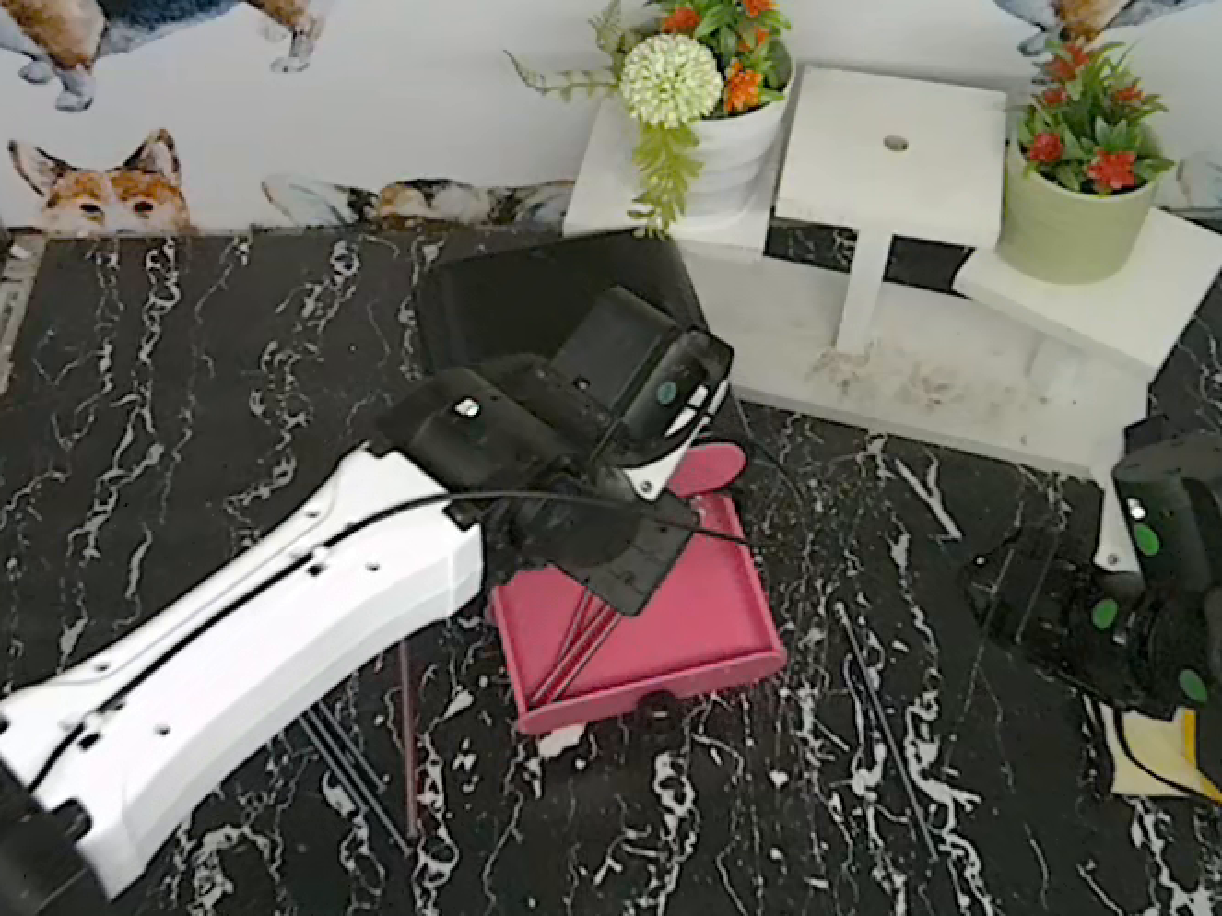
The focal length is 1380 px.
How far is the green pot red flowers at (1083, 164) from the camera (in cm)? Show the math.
True size ≈ 9.9 cm
Endpoints: (1006, 148), (1160, 179)
Size in the image = √((1160 − 1006)² + (179 − 148)²) = 157 px
Distance = focal length × true size / size in the image = 1380 × 9.9 / 157 = 87.0 cm
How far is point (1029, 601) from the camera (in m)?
0.685
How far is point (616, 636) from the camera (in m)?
0.904
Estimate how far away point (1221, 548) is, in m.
0.582
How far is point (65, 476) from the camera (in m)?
1.075
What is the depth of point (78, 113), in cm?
116.7
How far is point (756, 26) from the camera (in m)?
0.905
